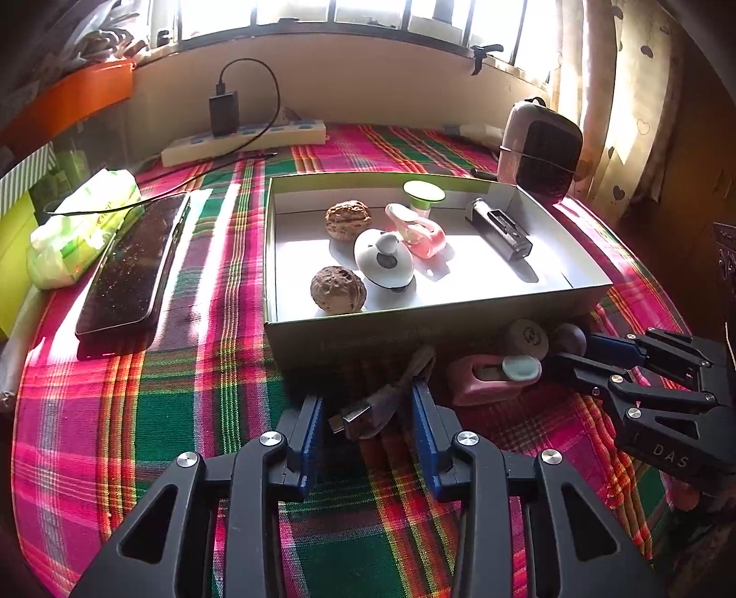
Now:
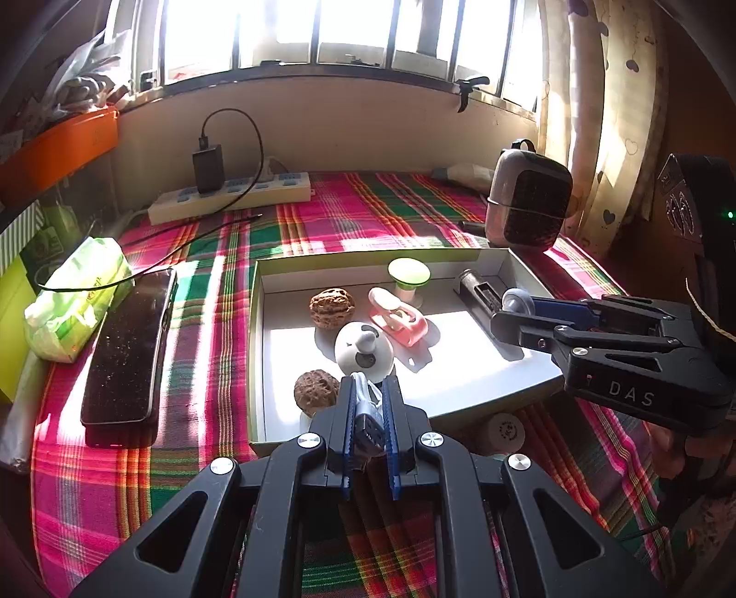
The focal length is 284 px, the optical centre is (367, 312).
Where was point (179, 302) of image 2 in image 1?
[191, 220]
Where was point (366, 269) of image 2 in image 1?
[382, 191]
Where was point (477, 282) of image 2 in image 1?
[490, 208]
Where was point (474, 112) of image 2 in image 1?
[487, 76]
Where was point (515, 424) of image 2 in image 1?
[538, 332]
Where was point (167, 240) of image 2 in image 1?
[180, 177]
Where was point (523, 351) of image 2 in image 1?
[538, 276]
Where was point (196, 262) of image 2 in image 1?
[210, 190]
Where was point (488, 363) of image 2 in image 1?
[504, 281]
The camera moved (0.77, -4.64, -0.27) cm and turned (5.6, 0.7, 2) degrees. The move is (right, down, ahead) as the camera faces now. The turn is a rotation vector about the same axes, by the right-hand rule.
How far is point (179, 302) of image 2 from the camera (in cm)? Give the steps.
Match in image 1: (191, 220)
Lens distortion: too large to triangulate
Depth by eye ~ 21.6 cm
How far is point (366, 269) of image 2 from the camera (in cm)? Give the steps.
Match in image 1: (382, 191)
Lens distortion: too large to triangulate
Depth by eye ~ 23.8 cm
